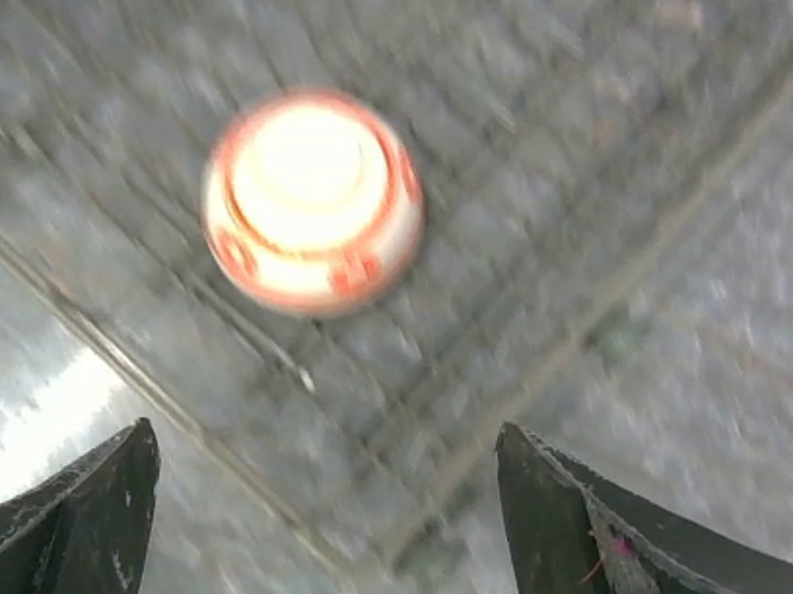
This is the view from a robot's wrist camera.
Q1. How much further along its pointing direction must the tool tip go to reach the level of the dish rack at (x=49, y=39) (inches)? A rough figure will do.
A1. About 13 in along the axis.

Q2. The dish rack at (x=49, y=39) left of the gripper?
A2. Yes

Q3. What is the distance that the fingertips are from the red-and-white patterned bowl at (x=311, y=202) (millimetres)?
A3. 209 mm from the fingertips.

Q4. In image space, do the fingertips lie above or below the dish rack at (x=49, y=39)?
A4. In the shot, the fingertips are below the dish rack at (x=49, y=39).

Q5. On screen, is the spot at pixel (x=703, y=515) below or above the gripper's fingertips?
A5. The spot at pixel (x=703, y=515) appears below the gripper's fingertips in the image.

